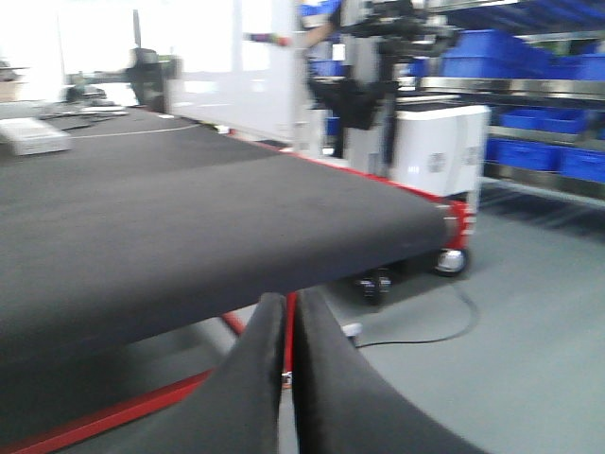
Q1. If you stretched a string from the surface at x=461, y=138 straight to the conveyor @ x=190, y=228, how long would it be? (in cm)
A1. 165.8 cm.

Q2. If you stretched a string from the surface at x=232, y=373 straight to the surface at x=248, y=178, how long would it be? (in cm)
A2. 100.6 cm.

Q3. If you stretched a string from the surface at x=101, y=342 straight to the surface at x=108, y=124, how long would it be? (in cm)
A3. 170.7 cm.

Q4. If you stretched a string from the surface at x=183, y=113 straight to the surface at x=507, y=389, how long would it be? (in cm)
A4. 174.4 cm.

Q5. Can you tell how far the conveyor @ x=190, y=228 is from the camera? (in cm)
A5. 76.0 cm.

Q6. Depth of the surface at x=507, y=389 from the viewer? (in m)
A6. 1.516 m.

